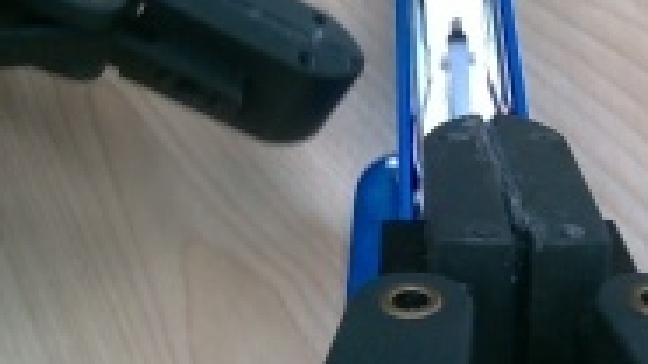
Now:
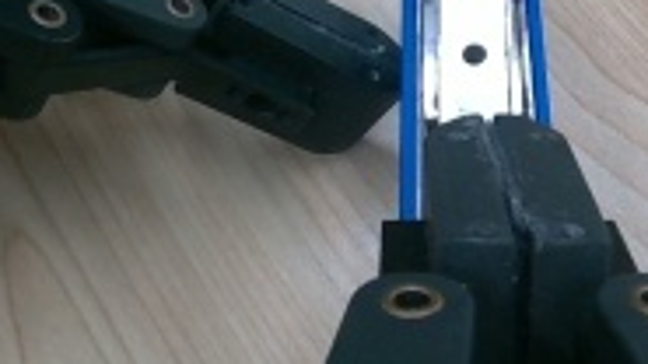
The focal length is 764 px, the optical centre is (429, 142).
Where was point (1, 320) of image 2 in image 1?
[89, 138]
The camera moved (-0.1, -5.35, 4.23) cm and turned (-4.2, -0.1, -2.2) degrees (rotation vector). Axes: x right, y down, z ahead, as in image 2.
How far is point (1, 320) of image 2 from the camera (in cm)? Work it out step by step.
Same point in image 1: (89, 138)
Lens distortion: small
Corrected for the turn = (89, 138) rotated by (4.2, 0.1, 2.2) degrees = (91, 69)
Parallax in y = 69 - 320 = -251 px
Pixels from centre = 69 - 142 = -73 px
Depth = (focal length × move down - pixels from centre × move ahead) / parallax = (764 × (-5.35) - (-73) × 4.23) / (-251) = (-4087.4 - (-308.79)) / (-251) = -3778.61 / (-251) = 15.1 cm
